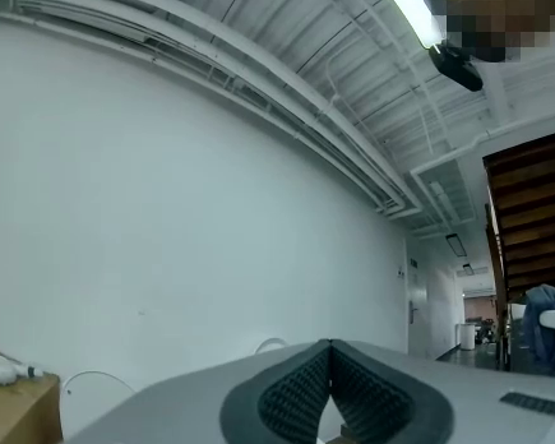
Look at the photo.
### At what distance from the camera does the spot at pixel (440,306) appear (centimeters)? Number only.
295

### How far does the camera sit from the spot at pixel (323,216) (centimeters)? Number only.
168

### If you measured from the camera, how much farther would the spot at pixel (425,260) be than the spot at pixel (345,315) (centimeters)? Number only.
155

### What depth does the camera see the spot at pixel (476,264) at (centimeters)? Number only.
329

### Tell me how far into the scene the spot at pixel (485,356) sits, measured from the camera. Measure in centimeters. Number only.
205

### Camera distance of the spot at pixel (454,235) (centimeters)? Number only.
246

